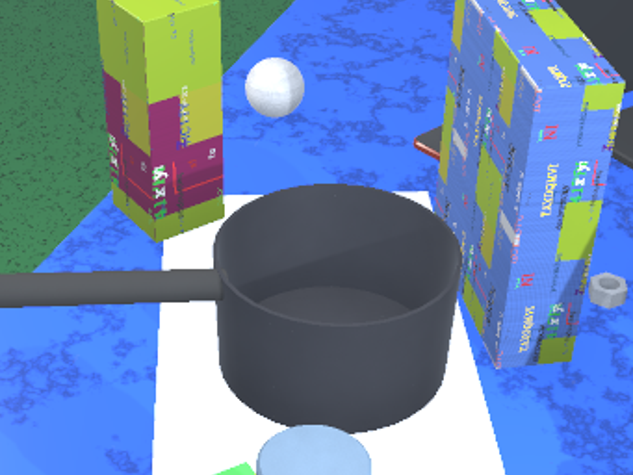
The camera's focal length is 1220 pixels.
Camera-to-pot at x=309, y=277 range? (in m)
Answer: ~0.947 m.
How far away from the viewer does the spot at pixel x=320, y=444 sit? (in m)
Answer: ~0.634 m.
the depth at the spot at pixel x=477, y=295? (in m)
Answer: ~0.912 m.
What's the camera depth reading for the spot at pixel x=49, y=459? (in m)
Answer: ~0.795 m.
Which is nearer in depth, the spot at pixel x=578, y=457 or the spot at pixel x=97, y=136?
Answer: The spot at pixel x=578, y=457.
